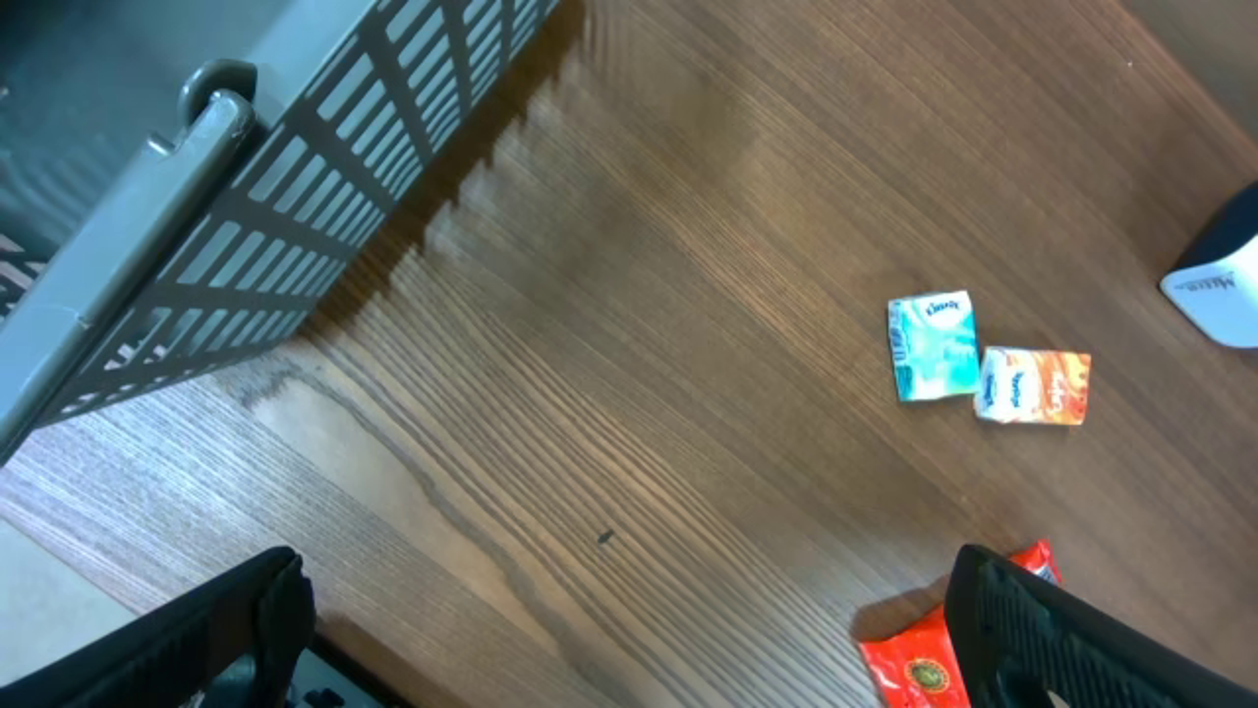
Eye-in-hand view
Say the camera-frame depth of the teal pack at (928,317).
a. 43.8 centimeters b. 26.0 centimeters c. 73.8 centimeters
a.
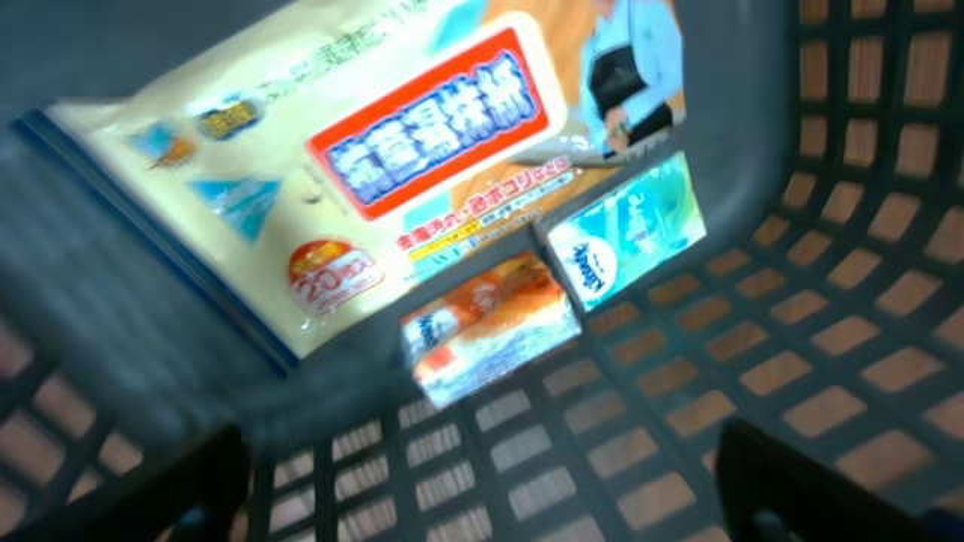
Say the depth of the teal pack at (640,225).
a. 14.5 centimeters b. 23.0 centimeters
b.
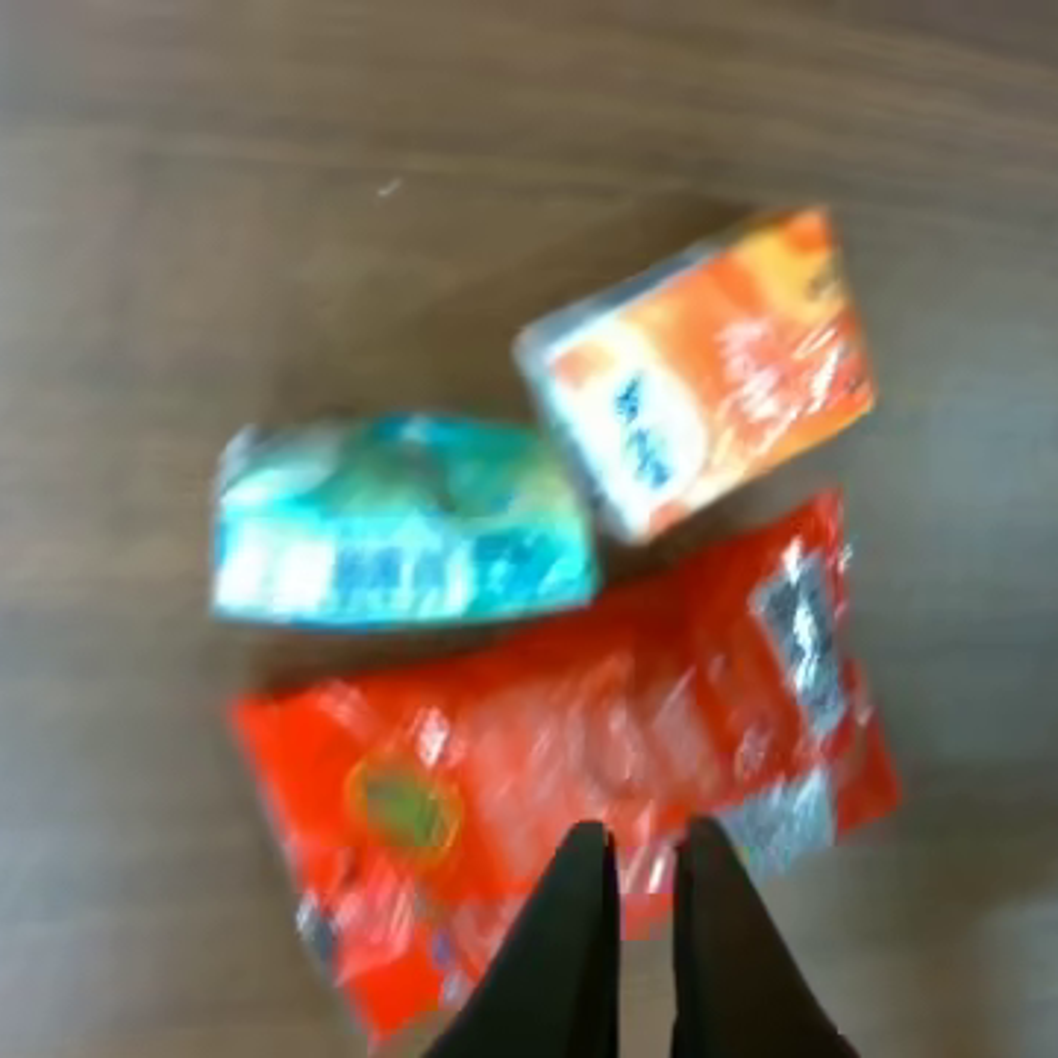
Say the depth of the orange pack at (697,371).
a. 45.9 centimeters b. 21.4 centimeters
b.
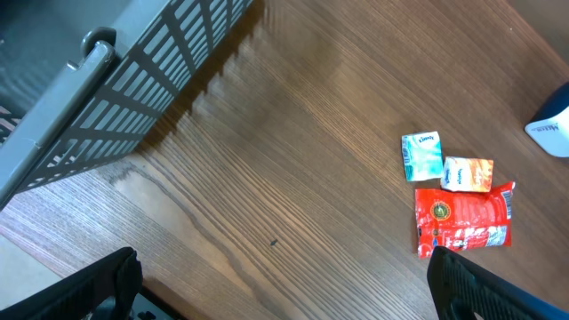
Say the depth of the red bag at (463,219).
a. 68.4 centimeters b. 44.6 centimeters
b.
